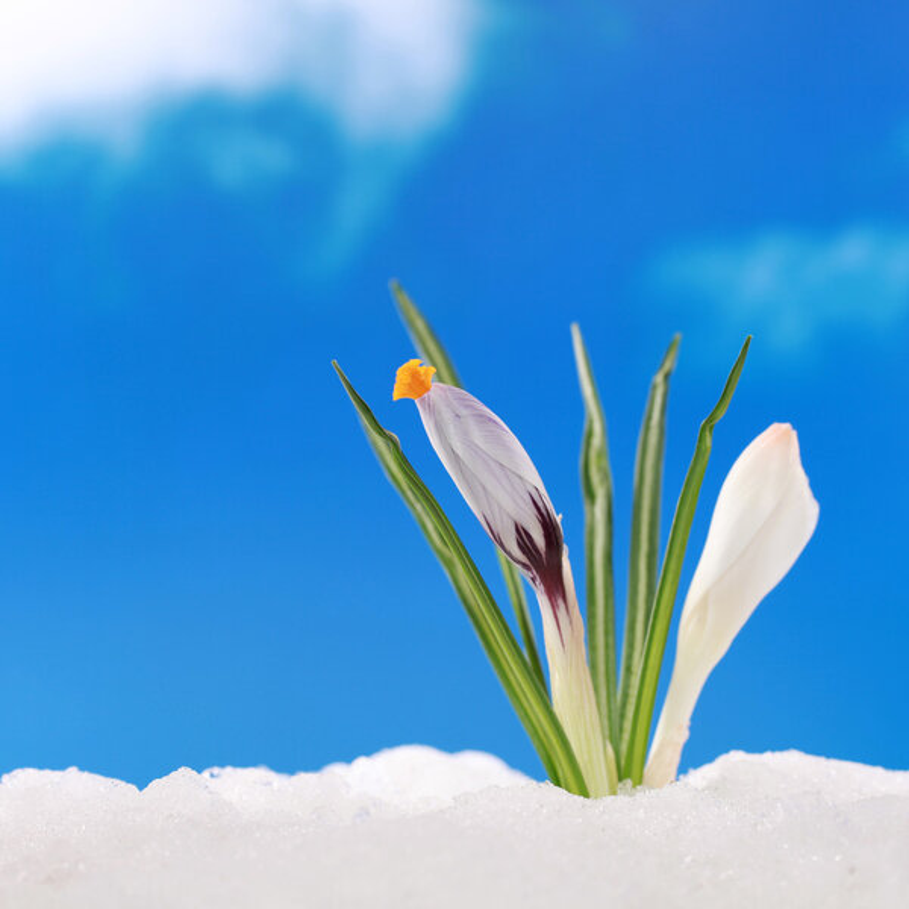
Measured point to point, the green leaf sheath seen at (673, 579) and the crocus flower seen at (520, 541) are 34 millimetres apart.
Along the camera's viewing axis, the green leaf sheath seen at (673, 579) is 288 millimetres out.
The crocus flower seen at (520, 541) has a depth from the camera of 278 millimetres.
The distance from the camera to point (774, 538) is 288 millimetres.
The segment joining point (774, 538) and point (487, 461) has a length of 63 millimetres.
